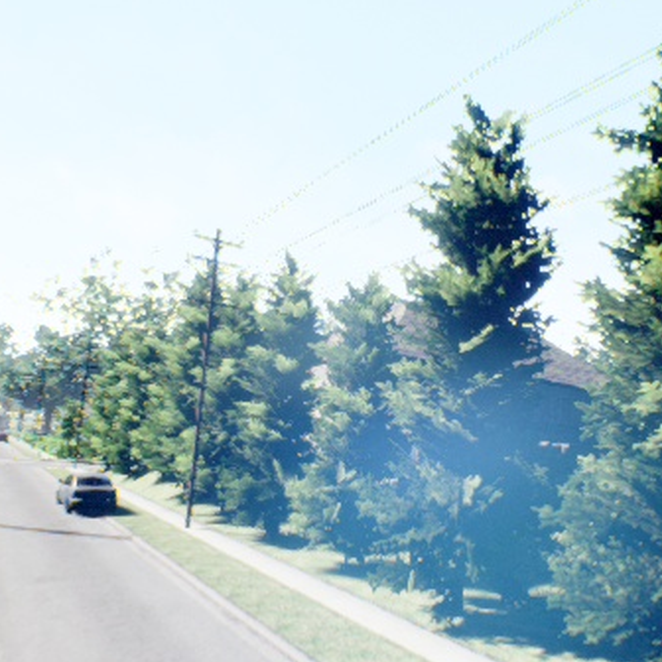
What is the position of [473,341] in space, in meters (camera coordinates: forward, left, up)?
(13.77, -3.20, -0.29)

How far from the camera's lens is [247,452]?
1010 inches

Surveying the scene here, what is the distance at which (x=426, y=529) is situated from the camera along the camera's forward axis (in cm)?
1313

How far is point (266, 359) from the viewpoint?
23.6 m

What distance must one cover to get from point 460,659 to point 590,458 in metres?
4.41

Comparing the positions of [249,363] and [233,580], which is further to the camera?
[249,363]

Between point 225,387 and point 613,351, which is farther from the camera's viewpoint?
point 225,387

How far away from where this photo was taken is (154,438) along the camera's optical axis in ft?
111

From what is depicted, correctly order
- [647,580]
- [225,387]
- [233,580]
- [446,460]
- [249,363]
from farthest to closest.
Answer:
[225,387], [249,363], [233,580], [446,460], [647,580]

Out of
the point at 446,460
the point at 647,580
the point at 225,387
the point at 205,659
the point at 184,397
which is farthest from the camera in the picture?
the point at 184,397

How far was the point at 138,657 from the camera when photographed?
10314 mm

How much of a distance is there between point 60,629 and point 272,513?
40.5 ft

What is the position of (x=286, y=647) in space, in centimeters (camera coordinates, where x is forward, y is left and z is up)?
(1086, 77, -566)

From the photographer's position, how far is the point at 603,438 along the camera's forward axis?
10.5 metres

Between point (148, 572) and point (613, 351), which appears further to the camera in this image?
point (148, 572)

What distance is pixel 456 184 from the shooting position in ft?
48.9

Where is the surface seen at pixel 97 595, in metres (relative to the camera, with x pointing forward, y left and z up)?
(14.03, 5.14, -5.95)

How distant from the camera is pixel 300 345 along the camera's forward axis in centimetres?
2383

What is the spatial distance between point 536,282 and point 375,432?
671cm

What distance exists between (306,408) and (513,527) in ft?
42.1

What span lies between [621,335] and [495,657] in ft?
20.4

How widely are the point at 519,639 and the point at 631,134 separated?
10.1 m

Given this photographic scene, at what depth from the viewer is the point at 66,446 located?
222ft
